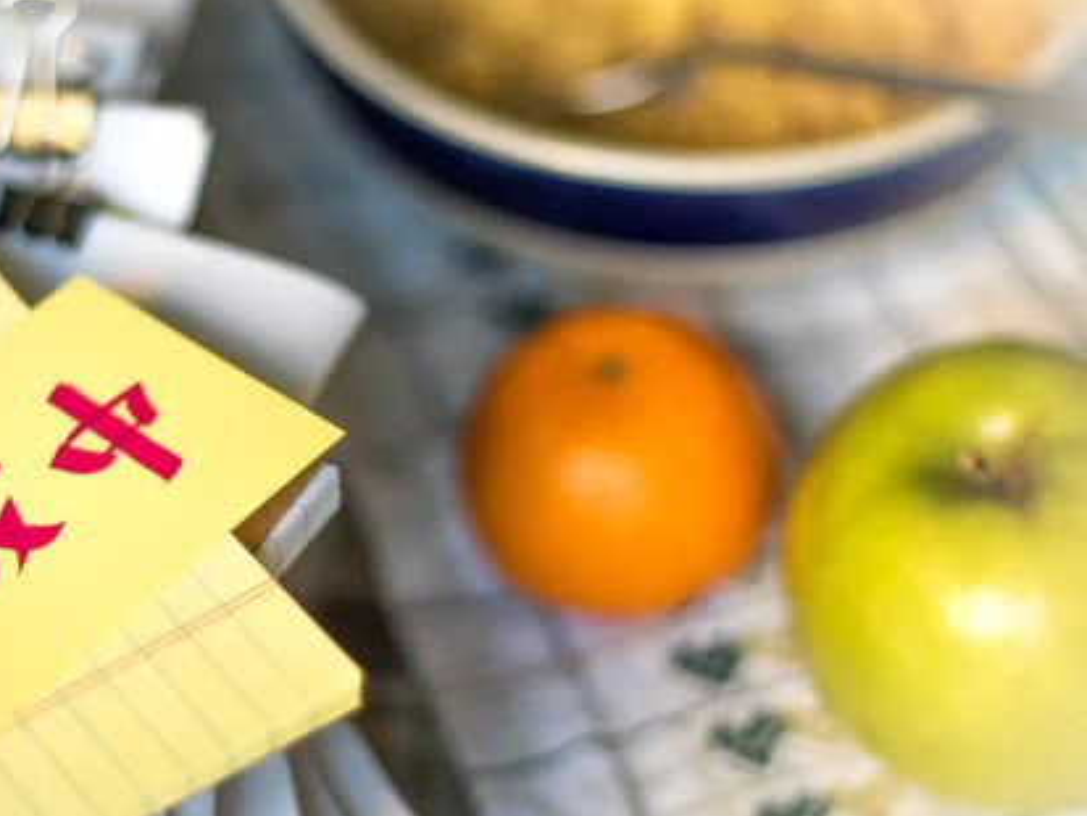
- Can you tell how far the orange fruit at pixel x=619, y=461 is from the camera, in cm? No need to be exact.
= 52
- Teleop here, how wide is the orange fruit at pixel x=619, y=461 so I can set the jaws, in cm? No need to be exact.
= 7
